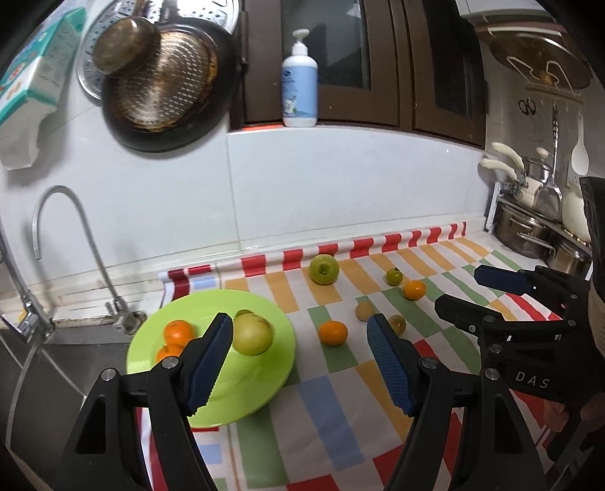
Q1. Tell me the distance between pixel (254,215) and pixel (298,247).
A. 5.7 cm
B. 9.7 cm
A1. B.

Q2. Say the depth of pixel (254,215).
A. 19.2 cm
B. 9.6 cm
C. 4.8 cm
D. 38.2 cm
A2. D.

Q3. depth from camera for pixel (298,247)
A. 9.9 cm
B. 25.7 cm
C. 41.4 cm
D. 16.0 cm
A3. C.

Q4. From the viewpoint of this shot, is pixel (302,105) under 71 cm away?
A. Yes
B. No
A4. A.

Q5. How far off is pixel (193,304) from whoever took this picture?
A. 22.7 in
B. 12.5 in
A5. B.

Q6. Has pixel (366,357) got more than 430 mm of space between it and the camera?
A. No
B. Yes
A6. A.

